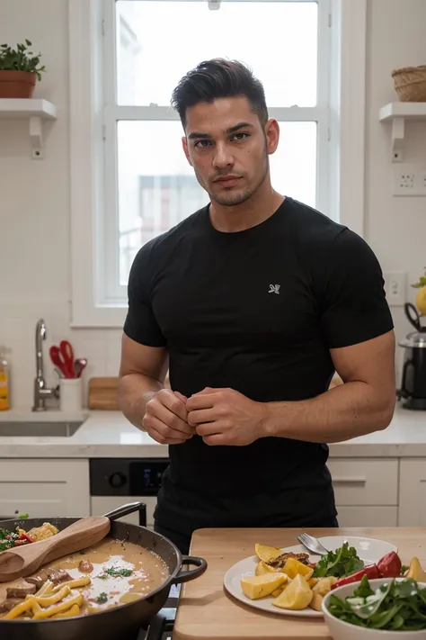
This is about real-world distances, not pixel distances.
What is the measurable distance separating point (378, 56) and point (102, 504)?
1.83 metres

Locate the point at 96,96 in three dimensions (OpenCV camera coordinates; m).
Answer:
(-0.43, -0.82, 3.04)

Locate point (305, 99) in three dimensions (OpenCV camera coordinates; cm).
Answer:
(35, -84, 318)

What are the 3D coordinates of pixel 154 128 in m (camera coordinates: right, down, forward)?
(-0.22, -0.73, 3.17)

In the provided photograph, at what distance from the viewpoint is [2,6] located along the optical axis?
296cm

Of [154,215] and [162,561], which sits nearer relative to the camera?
[162,561]

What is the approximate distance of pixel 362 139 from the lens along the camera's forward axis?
2.98m

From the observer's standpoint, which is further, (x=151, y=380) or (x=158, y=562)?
(x=151, y=380)

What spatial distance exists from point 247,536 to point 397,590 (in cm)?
48

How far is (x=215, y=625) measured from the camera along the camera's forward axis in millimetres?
1141

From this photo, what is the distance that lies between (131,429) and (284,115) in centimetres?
134

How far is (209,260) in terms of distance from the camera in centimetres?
173

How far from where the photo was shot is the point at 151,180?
3180mm

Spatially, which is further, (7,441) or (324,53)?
(324,53)

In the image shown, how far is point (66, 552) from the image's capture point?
134 centimetres

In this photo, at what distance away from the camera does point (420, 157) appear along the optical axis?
3.01 metres

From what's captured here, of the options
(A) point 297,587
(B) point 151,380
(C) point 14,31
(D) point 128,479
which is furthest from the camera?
(C) point 14,31

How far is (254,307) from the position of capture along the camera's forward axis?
165 cm

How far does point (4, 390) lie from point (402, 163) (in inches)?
64.9

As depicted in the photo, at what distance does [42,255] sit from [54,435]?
25.7 inches

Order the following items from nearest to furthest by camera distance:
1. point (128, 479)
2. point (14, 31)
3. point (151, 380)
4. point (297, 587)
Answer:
point (297, 587), point (151, 380), point (128, 479), point (14, 31)

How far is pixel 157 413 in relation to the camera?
1506 mm

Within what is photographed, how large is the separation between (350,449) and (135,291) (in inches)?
36.9
